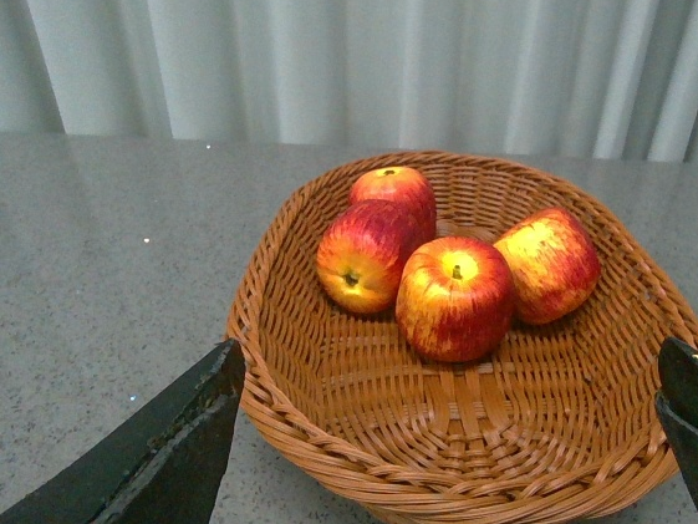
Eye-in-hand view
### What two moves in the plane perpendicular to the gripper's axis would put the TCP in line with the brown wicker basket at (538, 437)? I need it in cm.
Go 6.2 centimetres to the right and 14.1 centimetres down.

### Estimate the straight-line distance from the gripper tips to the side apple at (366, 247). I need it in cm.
20.1 centimetres in a straight line.

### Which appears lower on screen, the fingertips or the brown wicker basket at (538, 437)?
In the picture, the brown wicker basket at (538, 437) appears lower than the fingertips.

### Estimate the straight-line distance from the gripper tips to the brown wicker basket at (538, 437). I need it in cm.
17.8 centimetres in a straight line.

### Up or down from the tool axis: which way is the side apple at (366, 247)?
In the gripper frame, pointing straight at the side apple at (366, 247) requires the gripper to move down.

